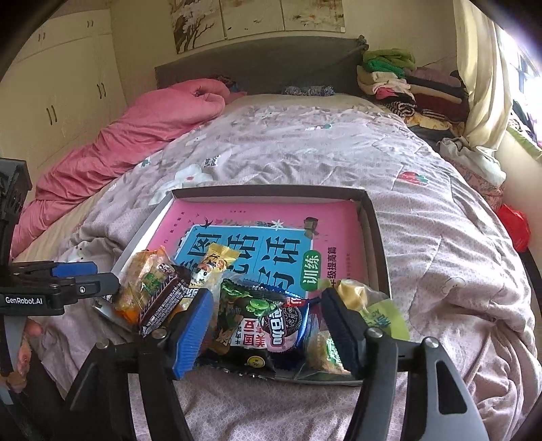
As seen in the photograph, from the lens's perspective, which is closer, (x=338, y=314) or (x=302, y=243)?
(x=338, y=314)

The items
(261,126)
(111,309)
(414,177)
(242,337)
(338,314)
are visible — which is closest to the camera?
(338,314)

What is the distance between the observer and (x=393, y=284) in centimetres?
17.5

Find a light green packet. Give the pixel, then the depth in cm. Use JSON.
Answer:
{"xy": [383, 319], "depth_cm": 13.1}

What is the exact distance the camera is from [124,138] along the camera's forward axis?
533 mm

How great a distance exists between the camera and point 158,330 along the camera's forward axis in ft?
0.245

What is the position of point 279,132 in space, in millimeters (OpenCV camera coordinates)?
(33, -307, 557)

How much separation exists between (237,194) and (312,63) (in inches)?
72.18

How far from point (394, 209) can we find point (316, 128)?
0.440 meters

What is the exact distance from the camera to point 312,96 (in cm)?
131.8

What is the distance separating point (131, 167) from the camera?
0.588 m

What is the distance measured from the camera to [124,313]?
6.71 inches

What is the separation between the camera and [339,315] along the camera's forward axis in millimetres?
88

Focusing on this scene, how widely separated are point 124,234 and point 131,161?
471 millimetres

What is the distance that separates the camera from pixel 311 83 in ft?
4.711

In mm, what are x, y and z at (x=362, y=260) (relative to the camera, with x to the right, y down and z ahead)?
(100, 25, 204)

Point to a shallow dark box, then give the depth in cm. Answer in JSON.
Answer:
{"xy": [378, 244], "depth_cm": 19.1}

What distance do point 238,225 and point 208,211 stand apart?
6.2 cm

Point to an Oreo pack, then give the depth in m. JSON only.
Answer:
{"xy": [285, 321], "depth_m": 0.152}

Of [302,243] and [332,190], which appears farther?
[332,190]

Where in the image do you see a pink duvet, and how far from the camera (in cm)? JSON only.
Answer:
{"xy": [136, 136], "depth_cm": 55.8}
